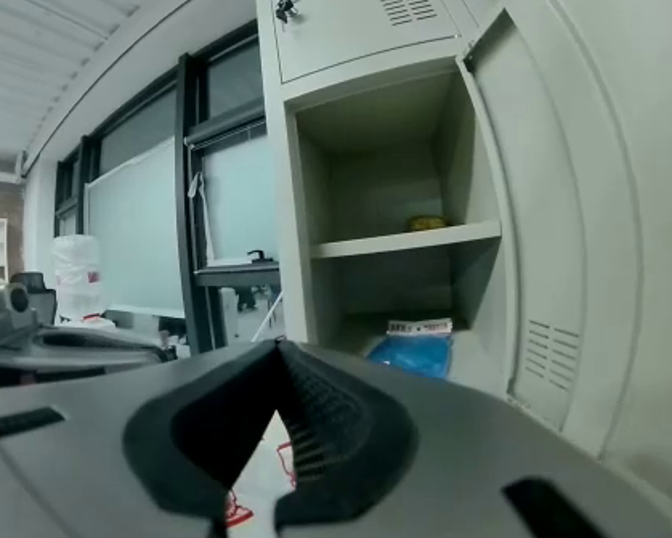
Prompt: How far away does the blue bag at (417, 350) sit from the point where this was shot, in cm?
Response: The camera is 43 cm from the blue bag at (417, 350).

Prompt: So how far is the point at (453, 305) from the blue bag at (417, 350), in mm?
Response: 305 mm

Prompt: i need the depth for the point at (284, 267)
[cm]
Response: 32 cm, roughly.

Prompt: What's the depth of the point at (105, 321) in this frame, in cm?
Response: The camera is 93 cm from the point at (105, 321).

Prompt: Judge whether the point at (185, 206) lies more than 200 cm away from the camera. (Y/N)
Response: N

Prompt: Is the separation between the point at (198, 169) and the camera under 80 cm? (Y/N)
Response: N

